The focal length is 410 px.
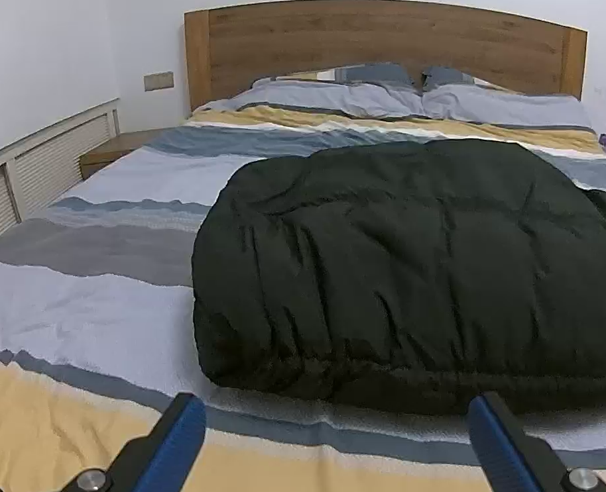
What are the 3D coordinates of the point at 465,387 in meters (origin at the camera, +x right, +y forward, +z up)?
(0.129, 0.295, -0.112)

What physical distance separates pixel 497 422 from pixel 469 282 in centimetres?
22.4

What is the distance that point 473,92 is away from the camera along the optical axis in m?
1.420

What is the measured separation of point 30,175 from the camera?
141.1 cm

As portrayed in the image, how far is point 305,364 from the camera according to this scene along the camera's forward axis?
309 millimetres

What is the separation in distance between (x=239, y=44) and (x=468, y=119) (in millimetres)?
1073

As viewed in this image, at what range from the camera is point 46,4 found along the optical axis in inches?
49.62

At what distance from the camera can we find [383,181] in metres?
0.443

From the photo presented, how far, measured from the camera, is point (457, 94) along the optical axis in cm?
141.5

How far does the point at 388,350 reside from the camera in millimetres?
297

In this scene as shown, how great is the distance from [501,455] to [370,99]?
154.2 cm

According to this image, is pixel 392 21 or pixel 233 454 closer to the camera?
pixel 233 454

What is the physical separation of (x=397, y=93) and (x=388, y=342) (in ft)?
4.616

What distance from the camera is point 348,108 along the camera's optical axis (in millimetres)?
1464

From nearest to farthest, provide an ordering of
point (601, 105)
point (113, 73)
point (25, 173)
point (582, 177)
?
point (582, 177), point (25, 173), point (601, 105), point (113, 73)

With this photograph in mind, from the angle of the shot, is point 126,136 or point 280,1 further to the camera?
point 126,136

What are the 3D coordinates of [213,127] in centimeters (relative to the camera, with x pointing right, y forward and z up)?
(-31.3, 135.1, 41.3)

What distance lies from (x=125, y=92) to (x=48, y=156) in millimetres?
629

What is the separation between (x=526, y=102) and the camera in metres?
1.385

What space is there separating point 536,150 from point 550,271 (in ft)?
3.524

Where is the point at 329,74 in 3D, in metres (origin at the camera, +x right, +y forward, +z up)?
(0.101, 1.649, 0.743)

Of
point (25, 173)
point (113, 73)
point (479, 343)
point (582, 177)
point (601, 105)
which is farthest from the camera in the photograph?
point (113, 73)

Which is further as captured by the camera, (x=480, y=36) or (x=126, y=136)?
(x=126, y=136)
